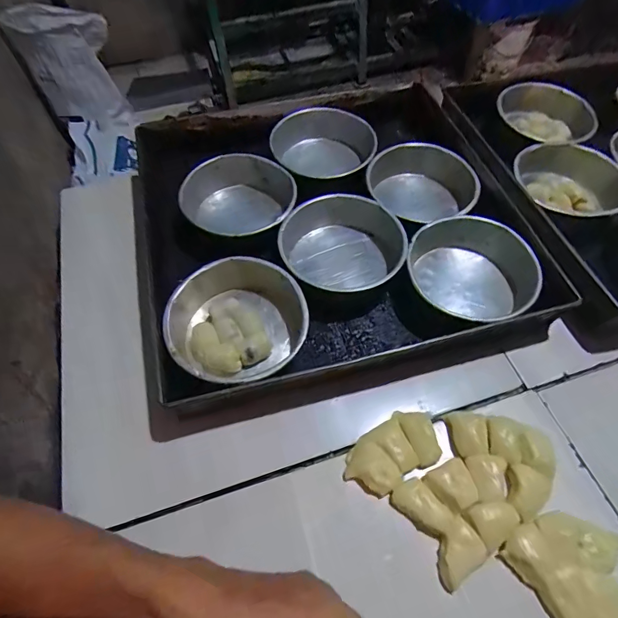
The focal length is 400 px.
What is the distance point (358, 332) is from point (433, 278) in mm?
131

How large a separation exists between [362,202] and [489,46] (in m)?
2.377

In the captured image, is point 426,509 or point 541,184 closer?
point 426,509

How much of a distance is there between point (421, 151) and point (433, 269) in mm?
199

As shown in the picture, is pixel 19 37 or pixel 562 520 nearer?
pixel 562 520

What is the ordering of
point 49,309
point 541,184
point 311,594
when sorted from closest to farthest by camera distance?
point 311,594 < point 541,184 < point 49,309

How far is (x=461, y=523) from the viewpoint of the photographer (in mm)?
372

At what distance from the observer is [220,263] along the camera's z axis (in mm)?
488

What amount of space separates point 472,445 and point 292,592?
9.02 inches

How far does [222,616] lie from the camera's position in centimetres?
24.9

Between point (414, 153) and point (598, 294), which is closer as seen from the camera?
point (598, 294)

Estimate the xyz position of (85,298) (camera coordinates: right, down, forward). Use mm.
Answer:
(-911, -42, 1644)

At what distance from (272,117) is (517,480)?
0.597m

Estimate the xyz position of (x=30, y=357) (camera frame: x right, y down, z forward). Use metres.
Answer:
(-0.669, 0.115, 0.969)

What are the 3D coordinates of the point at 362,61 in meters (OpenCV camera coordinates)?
(0.321, -1.481, 2.416)

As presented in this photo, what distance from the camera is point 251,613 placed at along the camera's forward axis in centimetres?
25.2

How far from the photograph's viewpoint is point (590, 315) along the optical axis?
19.15 inches

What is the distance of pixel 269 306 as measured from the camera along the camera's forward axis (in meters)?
0.505

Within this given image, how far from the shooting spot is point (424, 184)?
0.627 metres

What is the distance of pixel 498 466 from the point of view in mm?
394

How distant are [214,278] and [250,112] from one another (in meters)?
0.317

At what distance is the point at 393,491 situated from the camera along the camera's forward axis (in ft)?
1.264

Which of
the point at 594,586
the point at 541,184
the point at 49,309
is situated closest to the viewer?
the point at 594,586
